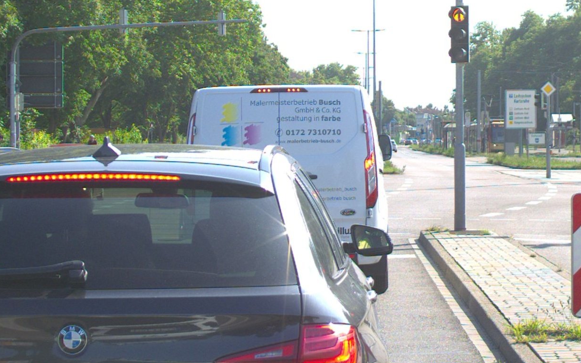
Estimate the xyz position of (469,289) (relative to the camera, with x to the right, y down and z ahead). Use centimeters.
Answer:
(174, 104, 1578)

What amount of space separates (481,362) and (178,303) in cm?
640

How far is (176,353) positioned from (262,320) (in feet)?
0.85

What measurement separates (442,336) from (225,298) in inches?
307

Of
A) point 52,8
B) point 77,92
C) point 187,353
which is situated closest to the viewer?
point 187,353

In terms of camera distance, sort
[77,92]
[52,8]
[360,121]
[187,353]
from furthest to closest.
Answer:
[77,92], [52,8], [360,121], [187,353]

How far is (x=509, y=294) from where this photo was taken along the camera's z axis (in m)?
14.2

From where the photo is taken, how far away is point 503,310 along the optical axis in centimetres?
1294

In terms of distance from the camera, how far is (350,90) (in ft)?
48.6

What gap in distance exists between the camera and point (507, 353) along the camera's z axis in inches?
447

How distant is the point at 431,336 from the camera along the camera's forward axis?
40.4 ft

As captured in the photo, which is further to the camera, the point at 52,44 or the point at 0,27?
the point at 52,44

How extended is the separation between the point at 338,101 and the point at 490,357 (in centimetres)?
430

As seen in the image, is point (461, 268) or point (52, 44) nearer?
point (461, 268)

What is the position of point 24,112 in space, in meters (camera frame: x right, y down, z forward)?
(-11.06, -2.86, 67.99)

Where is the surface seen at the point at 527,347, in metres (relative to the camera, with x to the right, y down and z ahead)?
(1.58, 1.10, 10.85)

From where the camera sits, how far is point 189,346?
4534 mm

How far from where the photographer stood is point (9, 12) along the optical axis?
55.6 meters

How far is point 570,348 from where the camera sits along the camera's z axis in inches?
412

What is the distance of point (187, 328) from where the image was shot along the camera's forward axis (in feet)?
14.9

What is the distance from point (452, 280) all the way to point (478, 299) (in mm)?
2387

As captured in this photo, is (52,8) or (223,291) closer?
(223,291)

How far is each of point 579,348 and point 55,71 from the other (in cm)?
5602
